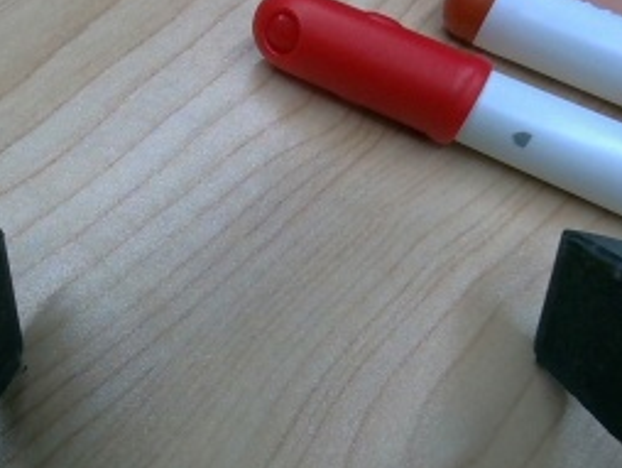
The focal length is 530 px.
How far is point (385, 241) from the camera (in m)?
0.10
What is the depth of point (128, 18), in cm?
12.4
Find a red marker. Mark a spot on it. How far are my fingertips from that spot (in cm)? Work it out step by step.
Where the fingertips would meet: at (287, 274), depth ≈ 11.2 cm
Red marker: at (346, 50), depth ≈ 10.3 cm
Ahead = object depth − fingertip depth = 10.3 − 11.2 = -0.9 cm
Right of the fingertips ≈ 1.1 cm
Down from the fingertips ≈ -4.4 cm
Straight-line distance = √(ahead² + right² + down²) = √((-0.9)² + 1.1² + (-4.4)²) = 4.6 cm
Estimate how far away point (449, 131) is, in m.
0.10
